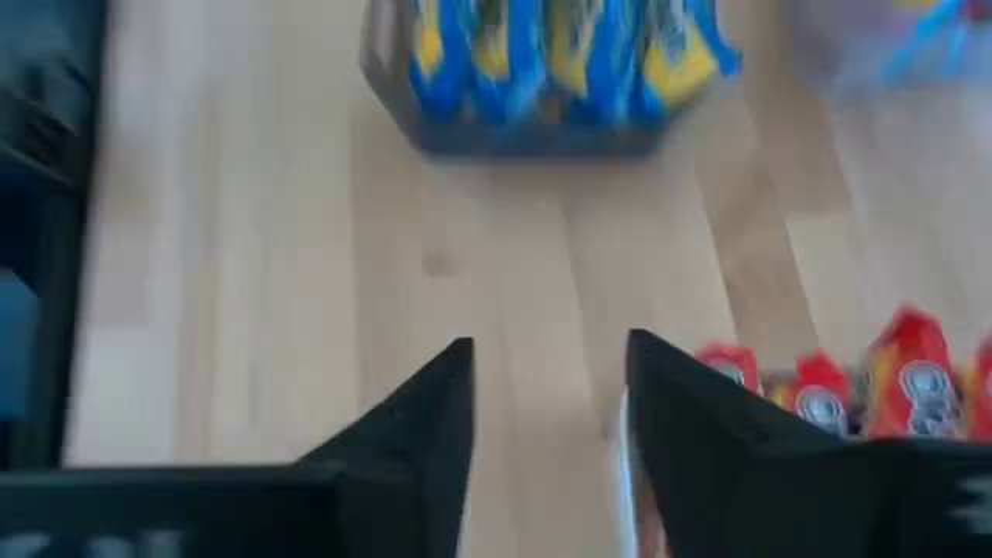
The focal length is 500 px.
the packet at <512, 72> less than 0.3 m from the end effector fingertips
yes
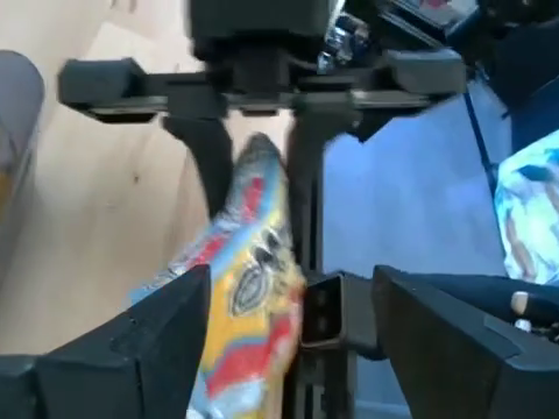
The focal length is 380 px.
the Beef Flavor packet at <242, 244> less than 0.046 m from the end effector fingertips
yes
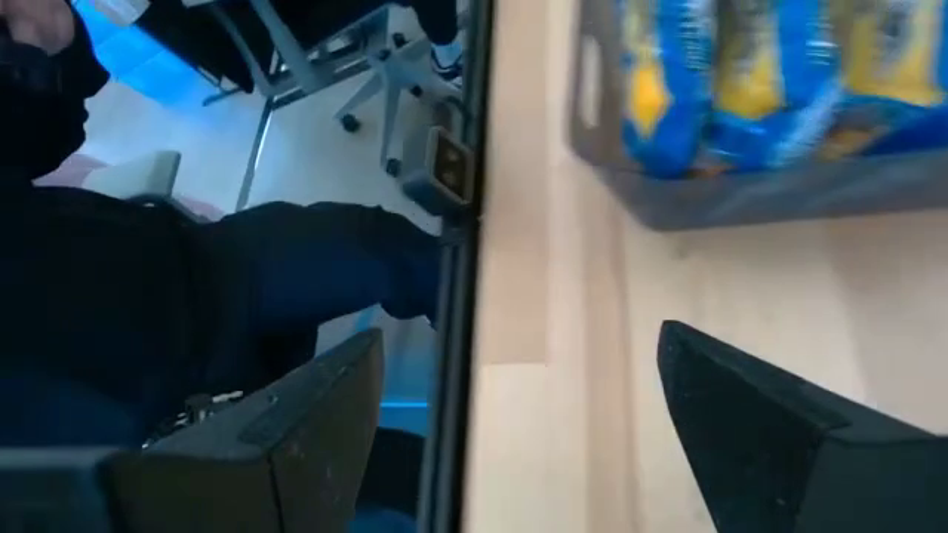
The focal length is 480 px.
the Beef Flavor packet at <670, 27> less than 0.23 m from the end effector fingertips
yes
